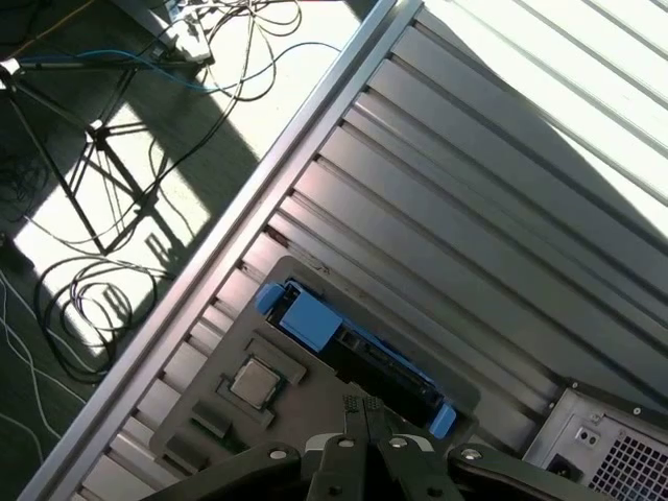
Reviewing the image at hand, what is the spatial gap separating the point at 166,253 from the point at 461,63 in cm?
104.6

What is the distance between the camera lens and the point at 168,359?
370 mm

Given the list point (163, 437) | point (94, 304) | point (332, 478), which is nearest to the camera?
point (332, 478)

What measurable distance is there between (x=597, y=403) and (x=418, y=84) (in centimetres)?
32.0

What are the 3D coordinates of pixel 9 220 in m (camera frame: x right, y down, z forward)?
(-0.955, -0.104, 1.201)

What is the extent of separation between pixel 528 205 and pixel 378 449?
1.100 feet

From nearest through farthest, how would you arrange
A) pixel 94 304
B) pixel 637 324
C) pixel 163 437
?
1. pixel 163 437
2. pixel 637 324
3. pixel 94 304

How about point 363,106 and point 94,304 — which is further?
point 94,304

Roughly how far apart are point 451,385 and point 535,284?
0.400 feet

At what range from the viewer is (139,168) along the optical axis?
3.989 feet

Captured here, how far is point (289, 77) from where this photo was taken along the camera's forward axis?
124.2 cm

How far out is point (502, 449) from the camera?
371 millimetres

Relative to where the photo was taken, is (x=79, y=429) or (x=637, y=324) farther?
(x=637, y=324)

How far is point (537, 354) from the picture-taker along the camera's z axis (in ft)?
1.236

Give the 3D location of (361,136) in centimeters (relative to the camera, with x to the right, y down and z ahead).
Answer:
(2.5, -11.1, 38.3)

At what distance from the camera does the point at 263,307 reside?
0.679 feet

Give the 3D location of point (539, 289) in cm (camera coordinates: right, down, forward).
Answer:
(19.0, 3.1, 38.0)

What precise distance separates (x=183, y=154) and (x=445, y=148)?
1.023 metres

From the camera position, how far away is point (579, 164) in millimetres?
388

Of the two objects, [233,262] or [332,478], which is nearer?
[332,478]

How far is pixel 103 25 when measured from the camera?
1.200 m

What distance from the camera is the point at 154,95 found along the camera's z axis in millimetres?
1221

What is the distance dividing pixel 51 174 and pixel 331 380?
4.069 feet
